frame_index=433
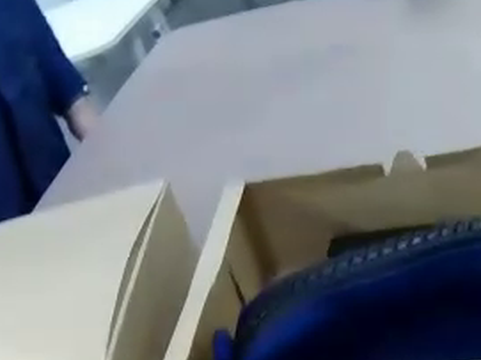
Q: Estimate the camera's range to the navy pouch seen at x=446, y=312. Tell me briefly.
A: I'd say 297 millimetres.
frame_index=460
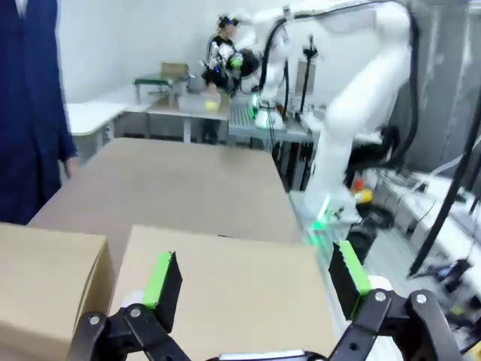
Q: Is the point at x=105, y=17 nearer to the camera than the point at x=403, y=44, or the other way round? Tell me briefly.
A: The point at x=403, y=44.
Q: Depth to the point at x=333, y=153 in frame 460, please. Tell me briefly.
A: Close to 787 millimetres.
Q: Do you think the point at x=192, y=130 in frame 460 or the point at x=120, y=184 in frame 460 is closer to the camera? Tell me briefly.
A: The point at x=120, y=184 in frame 460, by the look of it.
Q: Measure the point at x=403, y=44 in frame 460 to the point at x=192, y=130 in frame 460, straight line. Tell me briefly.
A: About 1501 millimetres.
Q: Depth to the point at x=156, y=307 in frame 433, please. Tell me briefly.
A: Estimated at 415 millimetres.
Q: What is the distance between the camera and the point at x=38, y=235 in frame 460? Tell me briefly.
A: Somewhere near 322 millimetres.
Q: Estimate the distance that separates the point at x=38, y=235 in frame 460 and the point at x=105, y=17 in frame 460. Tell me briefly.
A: ~3010 millimetres
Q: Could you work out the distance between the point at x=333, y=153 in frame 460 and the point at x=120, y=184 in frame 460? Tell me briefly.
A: I get 611 millimetres.
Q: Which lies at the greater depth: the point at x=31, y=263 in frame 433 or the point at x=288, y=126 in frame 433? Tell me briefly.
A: I think the point at x=288, y=126 in frame 433.
